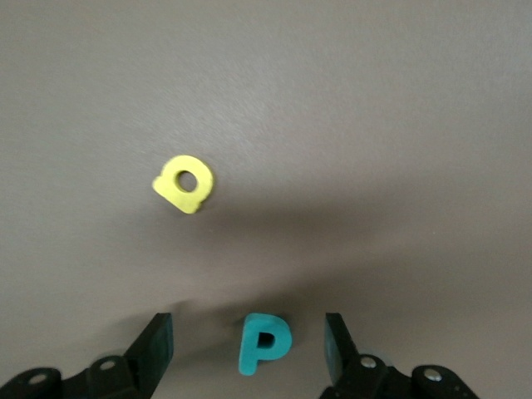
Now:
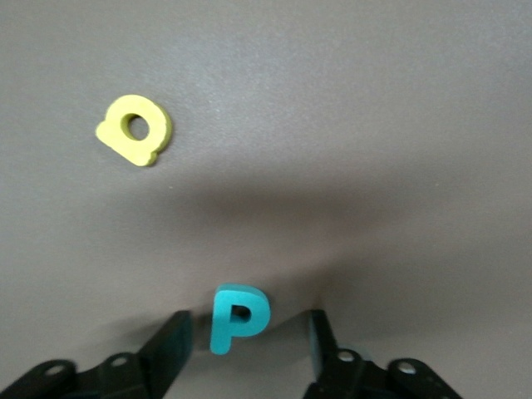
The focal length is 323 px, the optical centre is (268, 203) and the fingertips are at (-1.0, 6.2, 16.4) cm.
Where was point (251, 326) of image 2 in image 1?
[275, 350]
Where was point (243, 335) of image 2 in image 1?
[269, 358]
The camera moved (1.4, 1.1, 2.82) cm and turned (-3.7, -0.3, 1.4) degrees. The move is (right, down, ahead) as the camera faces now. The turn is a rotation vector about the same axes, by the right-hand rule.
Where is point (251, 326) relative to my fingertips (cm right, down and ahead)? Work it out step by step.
In image 1: (275, 350)
Lens distortion: small
Corrected for the turn = (275, 350) rotated by (3.7, 0.3, -1.4) degrees = (280, 325)
Parallax in x = 280 − 251 = 29 px
Pixels from centre = 280 − 268 = 12 px
Depth = (focal length × move right − pixels from centre × move ahead) ÷ parallax = (323 × 1.4 − 12 × 2.82) ÷ 29 = (452.2 − 33.84) ÷ 29 = 418.36 ÷ 29 = 14.4 cm
Right of the camera = (x − centre x) × depth ÷ focal length = (251 − 268) × 14.4 ÷ 323 = -0.8 cm
Down from the camera = (y − centre y) × depth ÷ focal length = (326 − 203) × 14.4 ÷ 323 = 5.5 cm
From the fingertips = (right, down, depth) − fingertips = (-0.8, 5.5, 14.4) − (-1.0, 6.2, 16.4) = (0.2, -0.7, -2.0) cm
Between the fingers? yes
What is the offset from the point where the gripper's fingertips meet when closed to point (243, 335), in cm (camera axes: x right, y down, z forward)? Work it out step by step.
In image 1: (269, 358)
Lens distortion: small
Corrected for the turn = (269, 358) rotated by (3.7, 0.3, -1.4) degrees = (274, 333)
Parallax in x = 274 − 243 = 31 px
Pixels from centre = 274 − 268 = 6 px
Depth = (focal length × move right − pixels from centre × move ahead) ÷ parallax = (323 × 1.4 − 6 × 2.82) ÷ 31 = (452.2 − 16.92) ÷ 31 = 435.28 ÷ 31 = 14.0 cm
Right of the camera = (x − centre x) × depth ÷ focal length = (243 − 268) × 14.0 ÷ 323 = -1.1 cm
Down from the camera = (y − centre y) × depth ÷ focal length = (335 − 203) × 14.0 ÷ 323 = 5.7 cm
From the fingertips = (right, down, depth) − fingertips = (-1.1, 5.7, 14.0) − (-1.0, 6.2, 16.4) = (-0.1, -0.5, -2.4) cm
Between the fingers? yes
